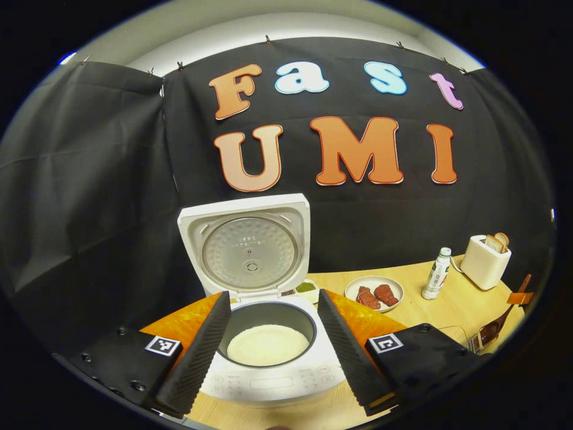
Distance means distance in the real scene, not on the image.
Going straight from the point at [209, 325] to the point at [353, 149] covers seven hundred thirty-four millimetres.
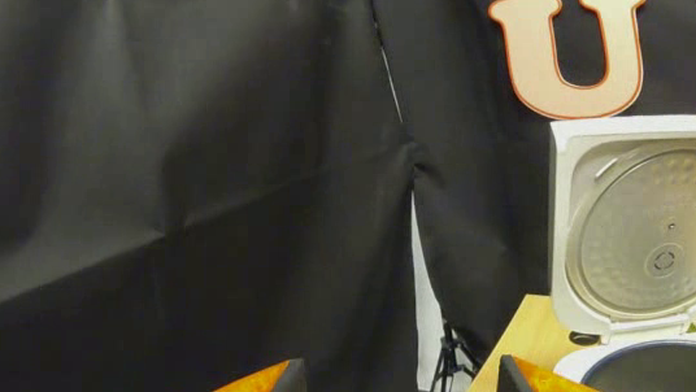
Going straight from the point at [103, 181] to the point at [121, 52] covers two hundred one millimetres.
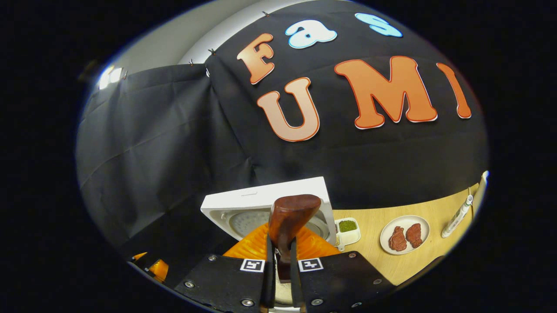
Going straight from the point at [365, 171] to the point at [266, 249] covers five hundred ninety-eight millimetres.
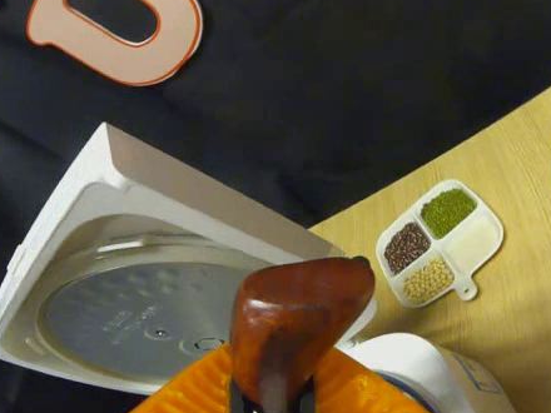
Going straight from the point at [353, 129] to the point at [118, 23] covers four hundred forty-one millimetres.
